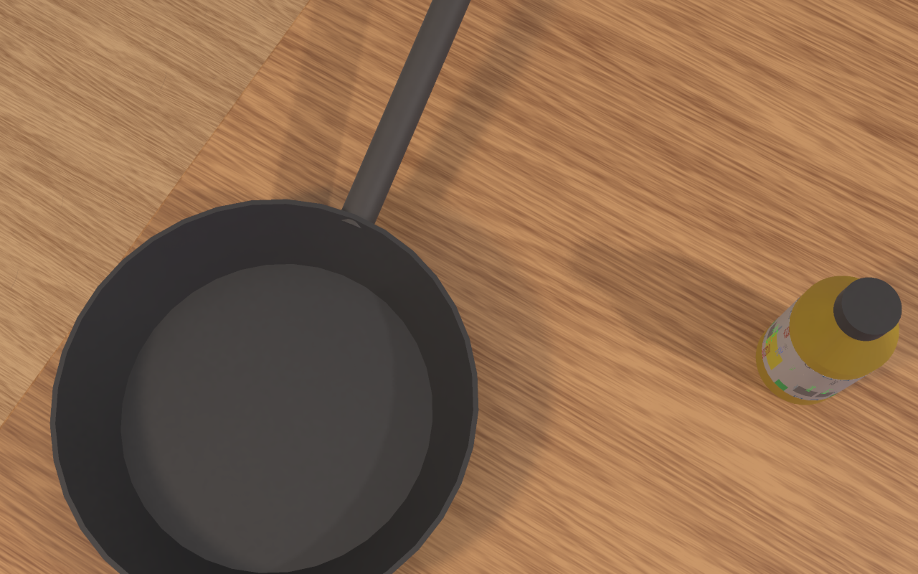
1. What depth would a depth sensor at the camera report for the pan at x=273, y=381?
Around 0.655 m.
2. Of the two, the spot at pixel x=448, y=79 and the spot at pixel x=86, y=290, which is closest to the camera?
The spot at pixel x=448, y=79.
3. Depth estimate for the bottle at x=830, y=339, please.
Around 0.564 m.
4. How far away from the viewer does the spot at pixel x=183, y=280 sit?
Around 0.664 m.
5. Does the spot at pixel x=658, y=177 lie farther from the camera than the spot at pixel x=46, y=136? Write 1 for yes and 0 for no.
0
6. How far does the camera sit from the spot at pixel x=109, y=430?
Around 0.639 m.
